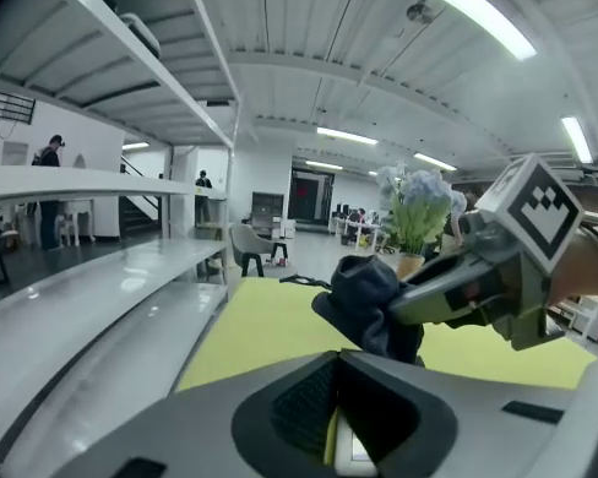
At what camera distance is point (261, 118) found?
3.688 meters

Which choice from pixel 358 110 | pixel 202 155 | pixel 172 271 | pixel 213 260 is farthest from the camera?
pixel 202 155

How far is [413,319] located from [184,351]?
3.734 feet

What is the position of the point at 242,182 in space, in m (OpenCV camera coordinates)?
(-1.515, -1.512, 4.855)

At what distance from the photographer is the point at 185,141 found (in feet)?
4.501

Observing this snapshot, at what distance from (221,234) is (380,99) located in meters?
2.969

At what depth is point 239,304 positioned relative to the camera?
34.3cm

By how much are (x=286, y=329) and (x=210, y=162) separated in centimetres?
544.0

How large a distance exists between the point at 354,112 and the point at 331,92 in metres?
0.650

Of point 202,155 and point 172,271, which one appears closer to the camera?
point 172,271

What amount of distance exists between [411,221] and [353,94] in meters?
3.157

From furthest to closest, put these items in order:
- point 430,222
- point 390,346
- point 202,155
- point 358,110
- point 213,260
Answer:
point 202,155 → point 358,110 → point 213,260 → point 430,222 → point 390,346

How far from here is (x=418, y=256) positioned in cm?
27.9

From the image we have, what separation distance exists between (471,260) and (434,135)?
422.0 cm

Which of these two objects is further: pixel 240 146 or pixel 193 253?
pixel 240 146

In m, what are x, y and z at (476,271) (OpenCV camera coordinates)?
(0.131, 0.021, 0.099)

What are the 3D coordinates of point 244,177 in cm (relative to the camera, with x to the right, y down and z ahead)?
(-144.9, -163.7, 483.5)

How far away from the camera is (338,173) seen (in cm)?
475.2

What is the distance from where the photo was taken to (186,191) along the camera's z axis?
91.0 centimetres

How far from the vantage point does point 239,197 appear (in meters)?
4.924

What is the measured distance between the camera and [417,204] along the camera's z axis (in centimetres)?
28.6

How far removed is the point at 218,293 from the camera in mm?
1541

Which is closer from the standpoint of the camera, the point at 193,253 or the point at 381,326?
the point at 381,326
